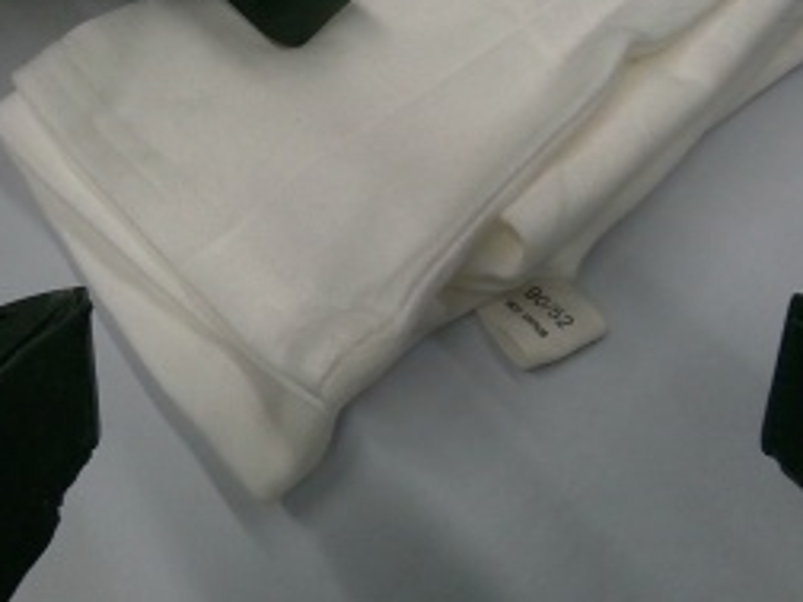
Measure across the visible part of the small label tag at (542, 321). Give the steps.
Real size: about 2.2 cm
Opposite edges: (499, 343), (585, 300)
Size in the image = sqrt((585 - 499)^2 + (343 - 300)^2) = 96 px
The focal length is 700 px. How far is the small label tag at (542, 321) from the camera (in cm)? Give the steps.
Depth = focal length * real size / size in the image = 700 * 2.2 / 96 = 16.0 cm
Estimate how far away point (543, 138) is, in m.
0.139
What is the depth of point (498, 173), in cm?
13.7
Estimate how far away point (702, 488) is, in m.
0.134
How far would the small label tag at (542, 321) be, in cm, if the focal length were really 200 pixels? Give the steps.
Depth = focal length * real size / size in the image = 200 * 2.2 / 96 = 4.6 cm
